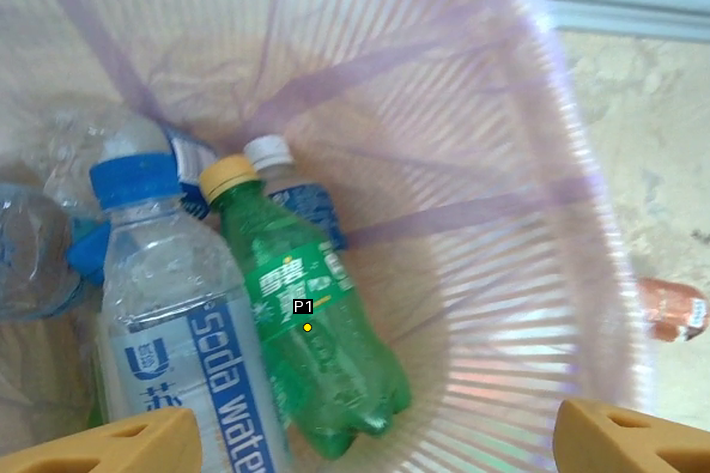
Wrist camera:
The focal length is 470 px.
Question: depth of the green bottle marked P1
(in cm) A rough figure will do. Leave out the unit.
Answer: 22

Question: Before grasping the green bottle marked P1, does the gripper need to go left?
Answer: Yes

